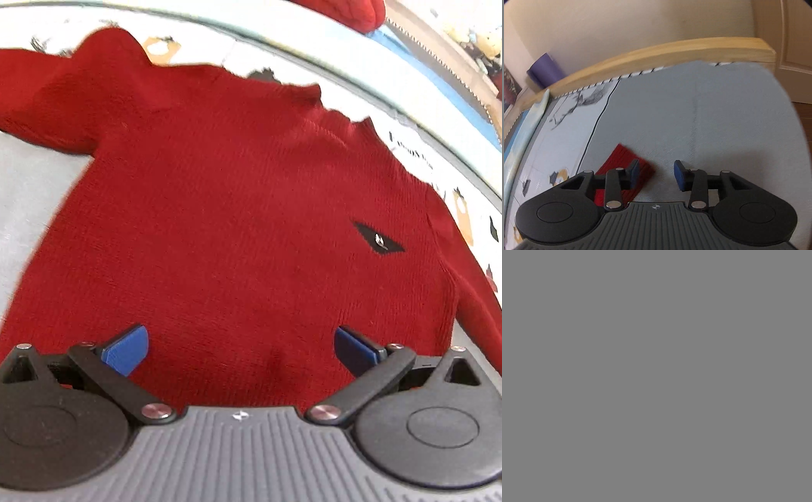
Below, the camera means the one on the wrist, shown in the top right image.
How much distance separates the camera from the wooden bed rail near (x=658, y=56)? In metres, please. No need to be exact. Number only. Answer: 0.30
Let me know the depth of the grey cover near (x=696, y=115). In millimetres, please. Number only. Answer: 199
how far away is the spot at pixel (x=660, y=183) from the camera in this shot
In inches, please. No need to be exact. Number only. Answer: 6
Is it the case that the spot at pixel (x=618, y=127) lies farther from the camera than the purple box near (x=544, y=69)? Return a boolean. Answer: False
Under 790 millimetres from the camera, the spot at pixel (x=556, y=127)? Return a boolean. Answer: True
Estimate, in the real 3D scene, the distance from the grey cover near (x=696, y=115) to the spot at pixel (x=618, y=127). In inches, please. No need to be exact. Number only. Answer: 5
